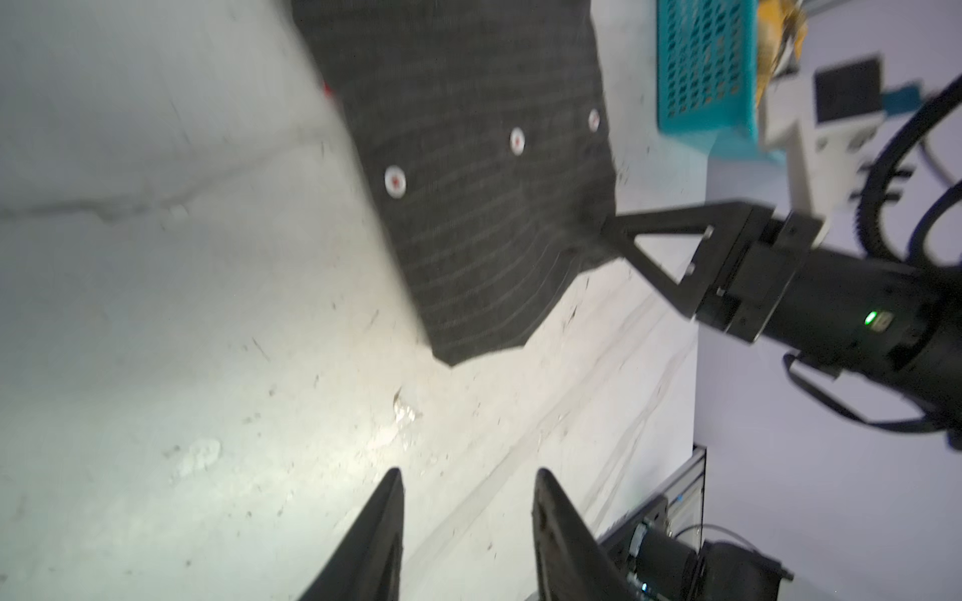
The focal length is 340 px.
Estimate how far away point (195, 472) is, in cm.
14.0
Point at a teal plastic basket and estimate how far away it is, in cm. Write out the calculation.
Pixel: (706, 30)
Endpoints: (657, 73), (756, 73)
Size in pixels = 756 − 657 = 99 px
Actual size ≈ 10.8 cm
Depth = focal length × actual size ÷ size in pixels = 340 × 10.8 ÷ 99 = 37.1 cm
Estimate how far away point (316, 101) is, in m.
0.162
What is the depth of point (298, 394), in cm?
16.5
